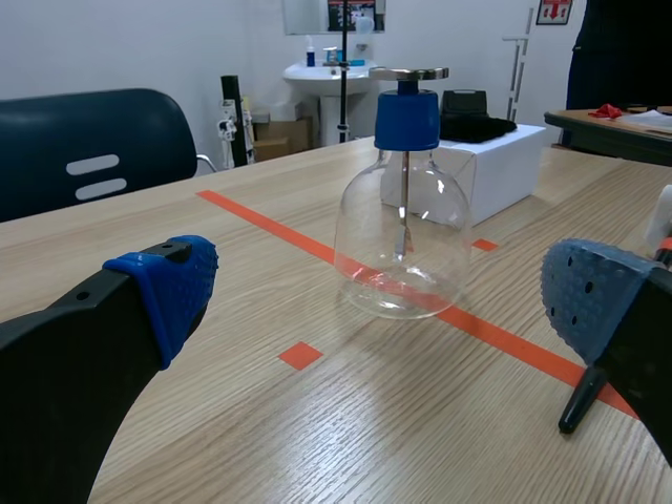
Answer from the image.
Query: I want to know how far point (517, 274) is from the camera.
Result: Looks like 0.337m.
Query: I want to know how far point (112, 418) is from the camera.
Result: Looks like 0.080m.
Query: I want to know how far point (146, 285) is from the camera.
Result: Looks like 0.087m.
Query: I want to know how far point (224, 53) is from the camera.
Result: Looks like 2.295m.
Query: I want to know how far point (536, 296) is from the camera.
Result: Looks like 0.309m.
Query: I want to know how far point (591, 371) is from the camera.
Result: Looks like 0.225m.
